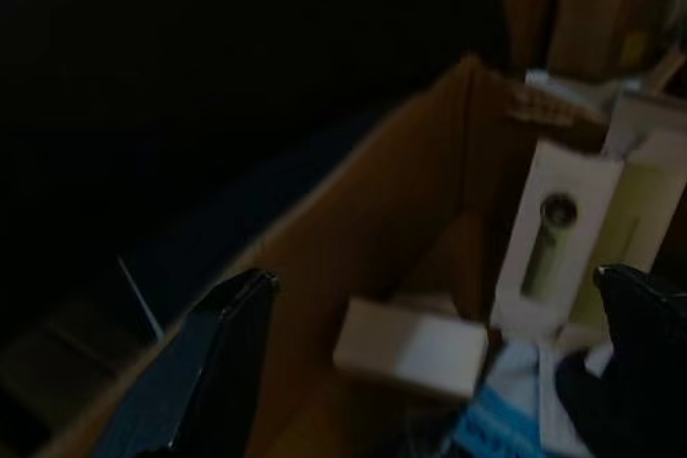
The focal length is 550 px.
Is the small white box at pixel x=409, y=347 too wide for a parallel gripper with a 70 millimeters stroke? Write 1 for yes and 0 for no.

0

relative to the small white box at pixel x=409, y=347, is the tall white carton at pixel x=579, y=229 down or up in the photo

up

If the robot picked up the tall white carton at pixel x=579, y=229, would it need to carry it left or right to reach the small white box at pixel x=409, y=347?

left

